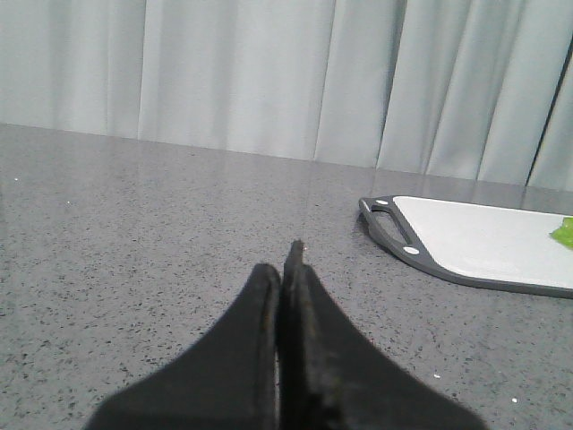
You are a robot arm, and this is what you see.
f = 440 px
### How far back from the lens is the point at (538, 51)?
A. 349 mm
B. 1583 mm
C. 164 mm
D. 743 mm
D

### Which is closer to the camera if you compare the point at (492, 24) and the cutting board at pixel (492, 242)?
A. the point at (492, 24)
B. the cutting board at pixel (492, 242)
B

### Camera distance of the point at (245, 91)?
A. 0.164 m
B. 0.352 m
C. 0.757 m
C

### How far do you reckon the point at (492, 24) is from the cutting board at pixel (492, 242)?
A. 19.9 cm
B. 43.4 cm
B

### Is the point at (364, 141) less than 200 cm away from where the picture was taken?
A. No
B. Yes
B

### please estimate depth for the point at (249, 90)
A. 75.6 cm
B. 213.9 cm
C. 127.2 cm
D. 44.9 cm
A

